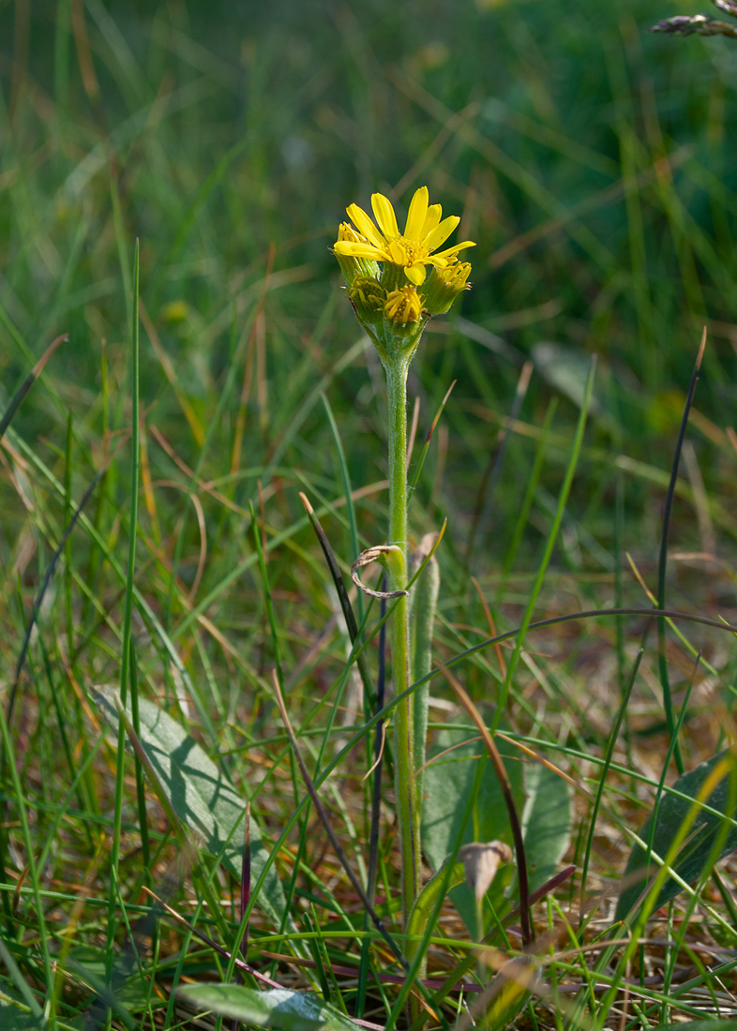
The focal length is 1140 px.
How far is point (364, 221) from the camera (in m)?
0.177
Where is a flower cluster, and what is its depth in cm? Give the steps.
Location: (401, 267)
Edges: (398, 339), (422, 186)
Apparent size = sqrt((422 - 398)^2 + (339 - 186)^2) = 155 px
Physical size ≈ 2.3 cm
Distance from the camera = focal length * physical size / apparent size = 1140 * 2.3 / 155 = 16.9 cm
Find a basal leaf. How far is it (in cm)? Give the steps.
Location: (200, 794)
Edges: (107, 684), (282, 911)
Apparent size = sqrt((282 - 107)^2 + (911 - 684)^2) = 287 px
Physical size ≈ 4.9 cm
Distance from the camera = focal length * physical size / apparent size = 1140 * 4.9 / 287 = 19.5 cm
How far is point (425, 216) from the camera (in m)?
0.176
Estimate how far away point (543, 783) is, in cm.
22.4
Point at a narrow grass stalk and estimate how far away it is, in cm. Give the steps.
Location: (124, 642)
Edges: (105, 982), (136, 240)
Apparent size = sqrt((136 - 105)^2 + (982 - 240)^2) = 743 px
Physical size ≈ 11.2 cm
Distance from the camera = focal length * physical size / apparent size = 1140 * 11.2 / 743 = 17.2 cm
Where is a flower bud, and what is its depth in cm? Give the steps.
Location: (353, 261)
Edges: (341, 223), (352, 299)
Apparent size = sqrt((352 - 341)^2 + (299 - 223)^2) = 77 px
Physical size ≈ 1.2 cm
Distance from the camera = focal length * physical size / apparent size = 1140 * 1.2 / 77 = 17.8 cm
